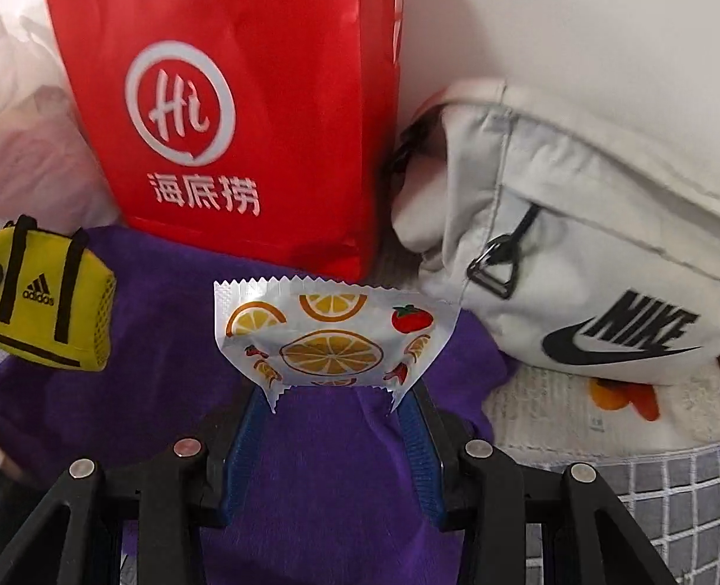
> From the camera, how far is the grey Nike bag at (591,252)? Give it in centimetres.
17.8 cm
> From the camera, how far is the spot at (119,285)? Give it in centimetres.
26.8 cm
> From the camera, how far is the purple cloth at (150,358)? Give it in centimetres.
23.3 cm
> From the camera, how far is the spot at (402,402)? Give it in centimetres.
10.8 cm
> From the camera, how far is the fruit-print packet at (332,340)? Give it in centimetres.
9.1 cm
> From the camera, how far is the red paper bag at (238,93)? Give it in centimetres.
16.6 cm
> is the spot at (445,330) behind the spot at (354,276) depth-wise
no
